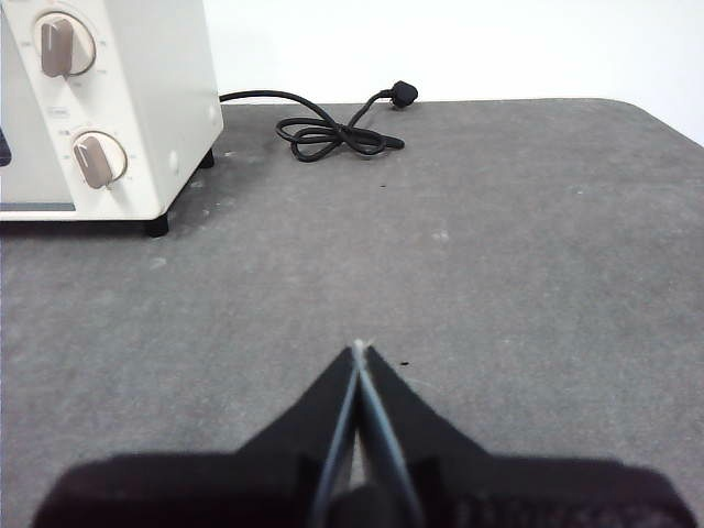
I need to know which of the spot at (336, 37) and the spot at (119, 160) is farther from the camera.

The spot at (336, 37).

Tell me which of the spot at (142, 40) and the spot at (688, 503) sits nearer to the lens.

The spot at (688, 503).

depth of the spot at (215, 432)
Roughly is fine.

About 25 cm.

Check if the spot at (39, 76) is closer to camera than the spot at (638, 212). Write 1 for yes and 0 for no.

1

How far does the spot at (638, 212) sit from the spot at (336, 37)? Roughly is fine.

About 45 cm.

